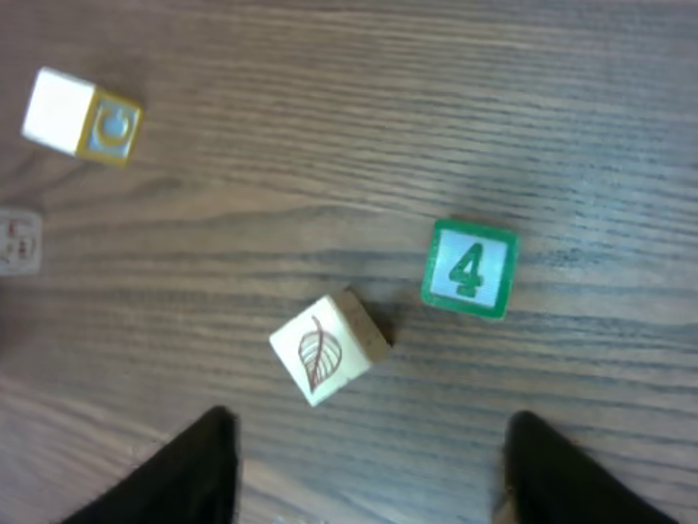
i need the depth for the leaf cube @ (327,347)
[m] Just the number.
0.171
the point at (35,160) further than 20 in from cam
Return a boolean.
false
